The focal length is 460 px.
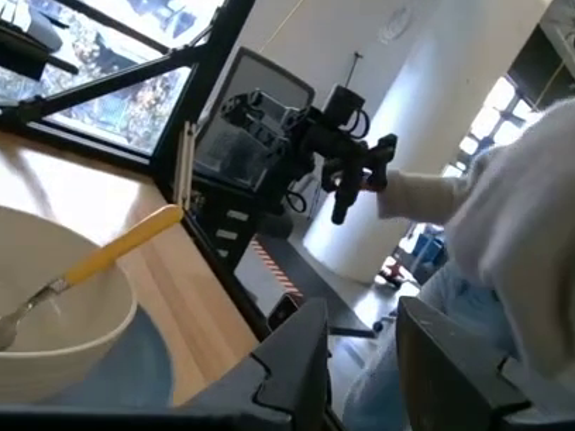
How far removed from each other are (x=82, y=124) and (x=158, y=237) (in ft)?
1.02

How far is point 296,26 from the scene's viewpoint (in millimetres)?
3287

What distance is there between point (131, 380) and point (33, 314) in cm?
8.1

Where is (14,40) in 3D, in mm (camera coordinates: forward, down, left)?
(950, -351, 544)

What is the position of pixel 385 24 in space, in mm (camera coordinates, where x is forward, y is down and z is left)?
(3543, -1479, -764)

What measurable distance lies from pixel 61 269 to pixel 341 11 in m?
3.44

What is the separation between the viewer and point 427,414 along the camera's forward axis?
0.07 metres

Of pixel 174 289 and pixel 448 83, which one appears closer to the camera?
pixel 174 289

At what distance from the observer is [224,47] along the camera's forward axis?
0.78 m

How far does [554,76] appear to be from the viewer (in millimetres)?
4938

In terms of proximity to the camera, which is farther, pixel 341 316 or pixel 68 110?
pixel 341 316

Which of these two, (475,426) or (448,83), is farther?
(448,83)

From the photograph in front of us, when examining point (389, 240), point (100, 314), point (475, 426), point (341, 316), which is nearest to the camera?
point (475, 426)

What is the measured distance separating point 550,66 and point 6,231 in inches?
227.06

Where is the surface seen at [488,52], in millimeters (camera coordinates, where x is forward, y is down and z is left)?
(3148, -1140, -1409)

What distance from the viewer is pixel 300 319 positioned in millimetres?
86

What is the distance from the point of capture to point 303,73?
137.30 inches

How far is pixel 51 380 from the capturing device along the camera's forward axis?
22.8cm

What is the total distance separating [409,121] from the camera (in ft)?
11.01

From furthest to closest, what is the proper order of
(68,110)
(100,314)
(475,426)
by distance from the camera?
(68,110) → (100,314) → (475,426)

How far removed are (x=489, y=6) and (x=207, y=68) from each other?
9.929ft

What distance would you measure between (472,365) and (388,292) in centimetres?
378.2

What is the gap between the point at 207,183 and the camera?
2.911 ft
